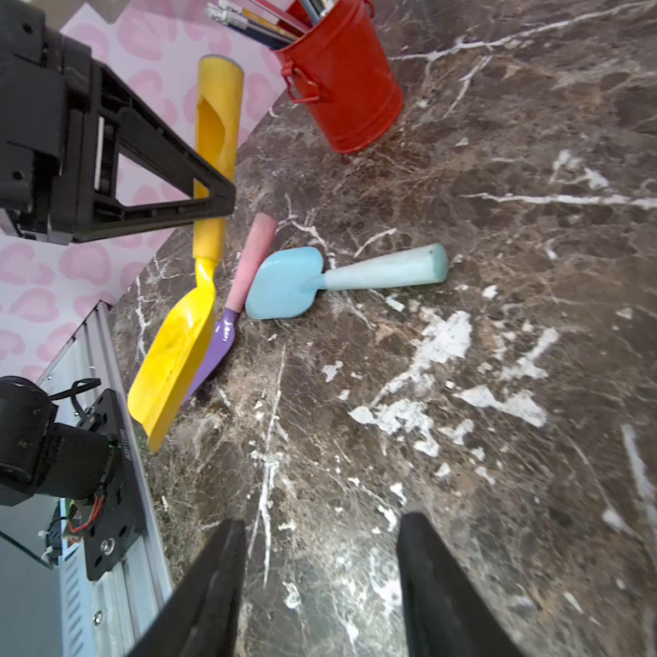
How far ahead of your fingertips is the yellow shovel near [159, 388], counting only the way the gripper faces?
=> about 111 mm
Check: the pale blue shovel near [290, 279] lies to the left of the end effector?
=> yes
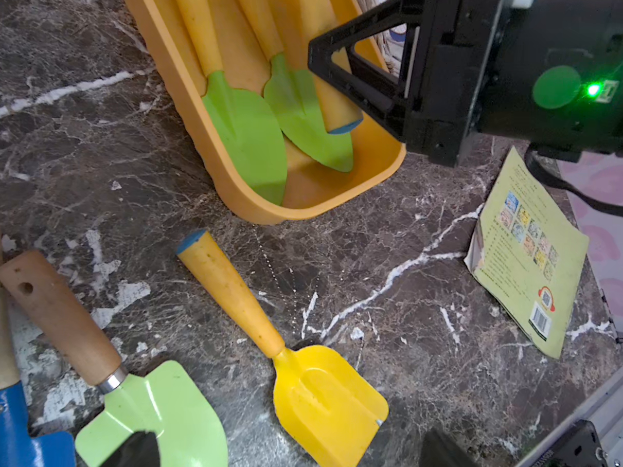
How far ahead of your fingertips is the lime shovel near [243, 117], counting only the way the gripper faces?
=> about 237 mm
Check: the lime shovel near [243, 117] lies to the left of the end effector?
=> yes
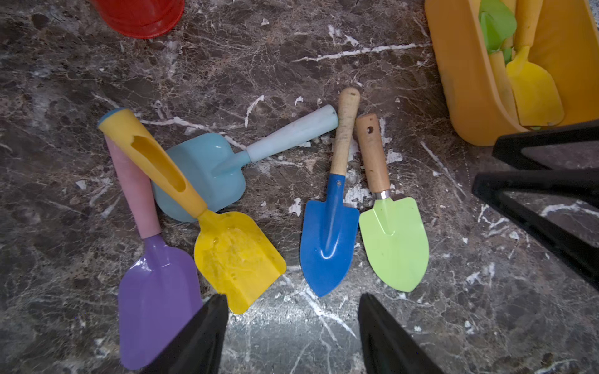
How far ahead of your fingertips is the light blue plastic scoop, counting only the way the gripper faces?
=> about 145 mm
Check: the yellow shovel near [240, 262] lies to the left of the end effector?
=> yes
